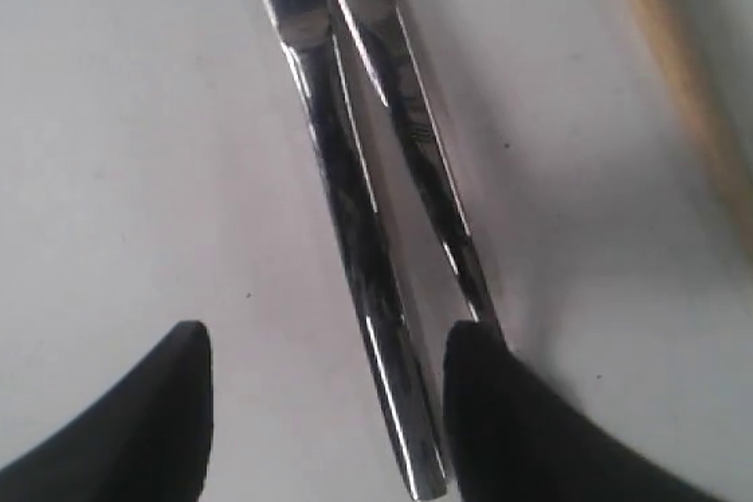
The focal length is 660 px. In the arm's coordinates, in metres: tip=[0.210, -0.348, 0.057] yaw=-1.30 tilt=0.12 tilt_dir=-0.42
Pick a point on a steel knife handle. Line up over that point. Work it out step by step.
Steel knife handle: at (344, 196)
Spot straight below the gripper: (320, 310)
Gap right in the image ≈ 0.005 m
Gap up in the image ≈ 0.026 m
Image right, in the arm's axes = (cos(yaw), sin(yaw)) = (cos(-1.30), sin(-1.30)) = (0.267, -0.964)
Image up, in the arm's axes = (-sin(yaw), cos(yaw)) = (0.964, 0.267)
Move = gap right × image right + gap up × image up = 0.005 × (0.267, -0.964) + 0.026 × (0.964, 0.267) = (0.026, 0.002) m
Goal = tip + move = (0.210, -0.348) + (0.026, 0.002) = (0.236, -0.346) m
Length of the move = √(0.026² + 0.002²) = 0.026 m
Already lined up (within 0.02 m)? 0.026 ≥ 0.02, so no
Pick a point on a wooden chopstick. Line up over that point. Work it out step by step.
Wooden chopstick: at (685, 75)
Spot straight below the gripper: (320, 310)
Gap right in the image ≈ 0.072 m
Gap up in the image ≈ 0.050 m
Image right, in the arm's axes = (cos(yaw), sin(yaw)) = (cos(-1.30), sin(-1.30)) = (0.267, -0.964)
Image up, in the arm's axes = (-sin(yaw), cos(yaw)) = (0.964, 0.267)
Move = gap right × image right + gap up × image up = 0.072 × (0.267, -0.964) + 0.050 × (0.964, 0.267) = (0.067, -0.056) m
Goal = tip + move = (0.210, -0.348) + (0.067, -0.056) = (0.277, -0.404) m
Length of the move = √(0.067² + (-0.056)²) = 0.087 m
Already lined up (within 0.02 m)? 0.087 ≥ 0.02, so no
